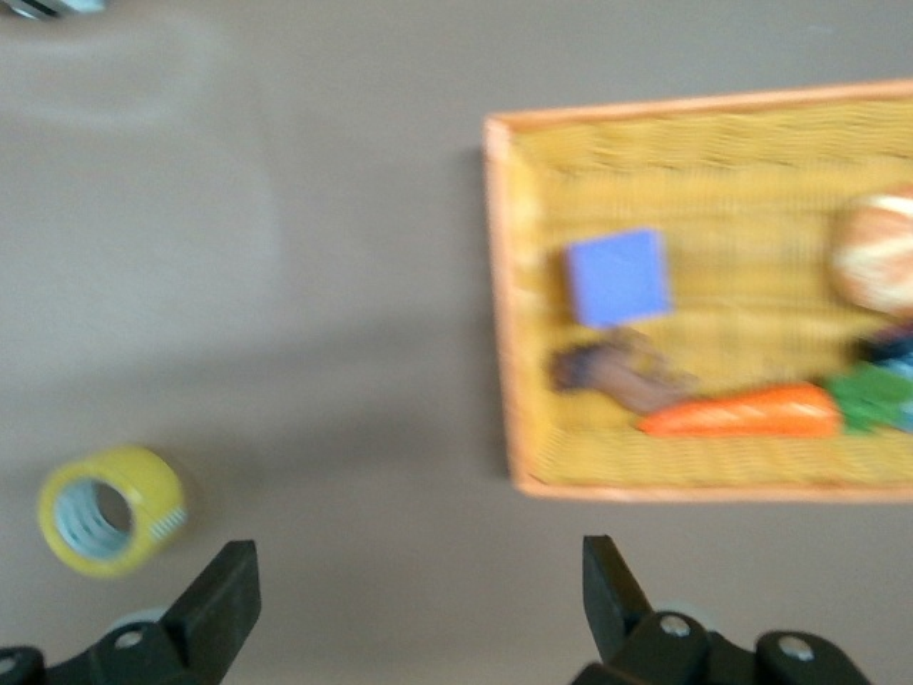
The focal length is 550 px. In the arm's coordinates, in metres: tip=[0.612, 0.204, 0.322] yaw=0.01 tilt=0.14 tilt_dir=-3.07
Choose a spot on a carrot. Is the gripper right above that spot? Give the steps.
Carrot: pixel (801, 410)
Going straight down, the gripper lands at: (495, 368)
Error right in the image: about 0.236 m
Error up in the image: about -0.026 m
Image right, in the arm's axes = (cos(yaw), sin(yaw)) = (cos(0.01), sin(0.01)) = (1.000, 0.010)
Image up, in the arm's axes = (-sin(yaw), cos(yaw)) = (-0.010, 1.000)
Move = error right * image right + error up * image up = 0.236 * (1.000, 0.010) + (-0.026) * (-0.010, 1.000) = (0.236, -0.024) m
Target = tip + move = (0.612, 0.204) + (0.236, -0.024) = (0.848, 0.180) m
Distance to move = sqrt(0.236^2 + (-0.024)^2) = 0.237 m
Lined up (within 0.02 m)? 0.237 >= 0.02, so no
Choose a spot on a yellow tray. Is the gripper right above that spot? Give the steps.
Yellow tray: pixel (743, 179)
Going straight down, the gripper lands at: (495, 368)
Error right in the image: about 0.197 m
Error up in the image: about 0.152 m
Image right, in the arm's axes = (cos(yaw), sin(yaw)) = (cos(0.01), sin(0.01)) = (1.000, 0.010)
Image up, in the arm's axes = (-sin(yaw), cos(yaw)) = (-0.010, 1.000)
Move = error right * image right + error up * image up = 0.197 * (1.000, 0.010) + 0.152 * (-0.010, 1.000) = (0.195, 0.154) m
Target = tip + move = (0.612, 0.204) + (0.195, 0.154) = (0.807, 0.358) m
Distance to move = sqrt(0.195^2 + 0.154^2) = 0.248 m
Lined up (within 0.02 m)? 0.248 >= 0.02, so no
